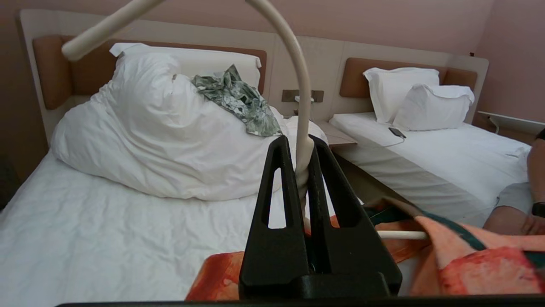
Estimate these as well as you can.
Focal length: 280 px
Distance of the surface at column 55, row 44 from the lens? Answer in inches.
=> I'd estimate 48.6 in.
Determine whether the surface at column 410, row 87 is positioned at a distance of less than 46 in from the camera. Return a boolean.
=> False
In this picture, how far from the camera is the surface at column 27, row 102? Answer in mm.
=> Looks like 1256 mm.
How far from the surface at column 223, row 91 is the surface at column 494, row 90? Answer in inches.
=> My estimate is 97.9 in.
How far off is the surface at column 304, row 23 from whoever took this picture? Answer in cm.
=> 184.2 cm from the camera.
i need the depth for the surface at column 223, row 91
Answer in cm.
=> Close to 104.3 cm.
